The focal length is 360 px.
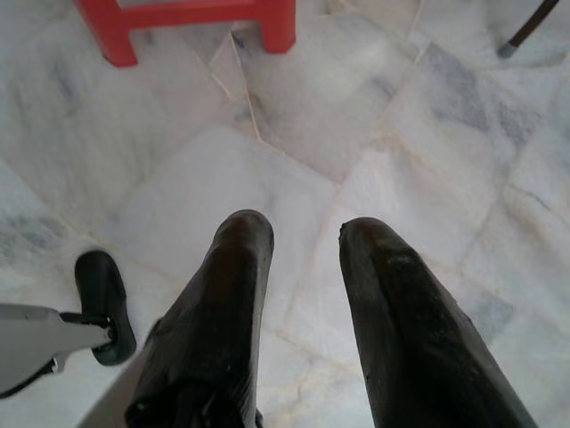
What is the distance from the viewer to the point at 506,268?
68.5 cm

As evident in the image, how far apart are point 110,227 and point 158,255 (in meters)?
0.096

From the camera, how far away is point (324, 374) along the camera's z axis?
2.119ft

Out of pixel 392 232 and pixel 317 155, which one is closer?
pixel 392 232

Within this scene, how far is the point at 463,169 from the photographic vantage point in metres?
0.684

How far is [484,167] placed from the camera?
68.8cm

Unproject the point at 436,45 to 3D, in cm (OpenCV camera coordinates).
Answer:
(30.2, -30.9, 68.7)

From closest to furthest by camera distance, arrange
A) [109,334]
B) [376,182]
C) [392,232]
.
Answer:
[392,232] < [109,334] < [376,182]

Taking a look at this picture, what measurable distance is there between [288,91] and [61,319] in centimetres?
50.4

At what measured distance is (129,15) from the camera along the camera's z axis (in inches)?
20.04

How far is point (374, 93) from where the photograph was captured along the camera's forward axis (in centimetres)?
67.2

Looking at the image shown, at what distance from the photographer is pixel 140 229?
628 mm

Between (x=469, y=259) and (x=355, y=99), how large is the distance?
37.5cm

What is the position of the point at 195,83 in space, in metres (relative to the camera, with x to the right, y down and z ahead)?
(-0.155, -0.221, 0.644)

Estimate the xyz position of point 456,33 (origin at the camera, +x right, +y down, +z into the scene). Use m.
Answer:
(0.342, -0.335, 0.691)

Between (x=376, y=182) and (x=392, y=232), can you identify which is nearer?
(x=392, y=232)

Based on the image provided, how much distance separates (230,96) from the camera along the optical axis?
64.8cm

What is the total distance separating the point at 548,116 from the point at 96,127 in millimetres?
860

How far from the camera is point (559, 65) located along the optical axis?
0.706 m

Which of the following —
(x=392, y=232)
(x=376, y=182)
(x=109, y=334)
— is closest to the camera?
(x=392, y=232)

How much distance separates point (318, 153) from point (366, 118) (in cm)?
11.5

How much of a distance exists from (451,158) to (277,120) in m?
0.343
